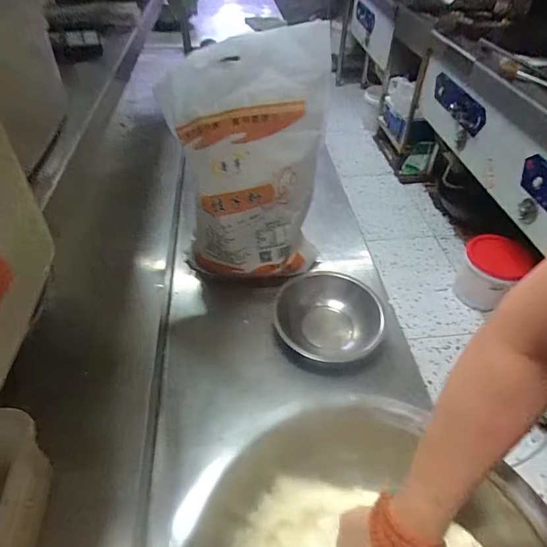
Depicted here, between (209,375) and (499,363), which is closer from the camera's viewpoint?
(499,363)

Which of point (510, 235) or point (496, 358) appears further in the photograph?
point (510, 235)

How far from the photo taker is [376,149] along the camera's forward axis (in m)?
2.694

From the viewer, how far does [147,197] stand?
755 millimetres

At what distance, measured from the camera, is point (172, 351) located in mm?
641

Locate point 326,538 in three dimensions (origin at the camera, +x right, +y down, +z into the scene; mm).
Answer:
(58, 292, 414)

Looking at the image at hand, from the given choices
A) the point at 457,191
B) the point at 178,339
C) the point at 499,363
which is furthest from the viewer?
the point at 457,191

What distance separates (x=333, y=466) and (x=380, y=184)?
6.846ft

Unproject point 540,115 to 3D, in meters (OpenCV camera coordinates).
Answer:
(0.891, -0.530, 1.256)

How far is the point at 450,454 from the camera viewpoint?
1.037 feet

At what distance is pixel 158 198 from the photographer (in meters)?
0.759

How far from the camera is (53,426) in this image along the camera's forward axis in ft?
2.152

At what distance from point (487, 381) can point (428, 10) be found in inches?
102.01

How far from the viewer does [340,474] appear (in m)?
0.487

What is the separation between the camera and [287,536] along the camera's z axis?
41.8 cm

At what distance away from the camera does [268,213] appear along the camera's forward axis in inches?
24.97

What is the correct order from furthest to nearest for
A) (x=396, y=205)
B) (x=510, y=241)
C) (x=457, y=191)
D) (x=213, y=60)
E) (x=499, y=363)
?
(x=396, y=205), (x=457, y=191), (x=510, y=241), (x=213, y=60), (x=499, y=363)

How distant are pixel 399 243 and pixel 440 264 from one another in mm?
229

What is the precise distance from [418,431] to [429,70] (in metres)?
2.020

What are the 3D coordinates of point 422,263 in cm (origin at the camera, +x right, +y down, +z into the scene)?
(73.7, -4.7, 185.5)

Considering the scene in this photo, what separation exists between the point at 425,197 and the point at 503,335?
2181mm

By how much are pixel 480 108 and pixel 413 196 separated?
732 millimetres

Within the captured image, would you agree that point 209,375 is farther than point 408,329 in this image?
No
